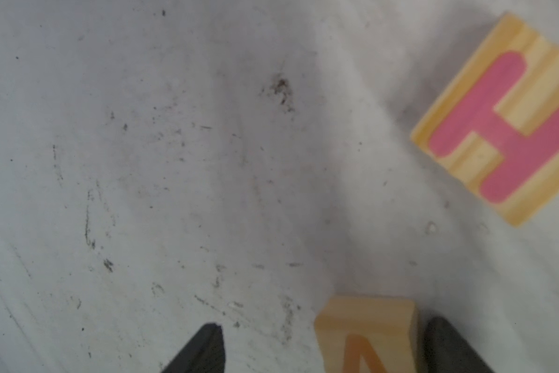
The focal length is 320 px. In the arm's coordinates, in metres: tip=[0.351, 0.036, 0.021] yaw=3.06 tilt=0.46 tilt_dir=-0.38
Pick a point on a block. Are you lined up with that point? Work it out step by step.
Block: pixel (369, 358)
Going straight down, the gripper lands at: (326, 334)
Error right in the image ≈ 0.013 m
Error up in the image ≈ -0.002 m
Image right, in the arm's axes = (cos(yaw), sin(yaw)) = (cos(3.06), sin(3.06)) = (-0.997, 0.082)
Image up, in the arm's axes = (-sin(yaw), cos(yaw)) = (-0.082, -0.997)
Move = error right × image right + error up × image up = 0.013 × (-0.997, 0.082) + (-0.002) × (-0.082, -0.997) = (-0.013, 0.003) m
New position = tip + move = (0.351, 0.036) + (-0.013, 0.003) = (0.338, 0.039) m
Distance to move = √((-0.013)² + 0.003²) = 0.013 m
Lined up (within 0.02 m)? 0.013 < 0.02, so yes
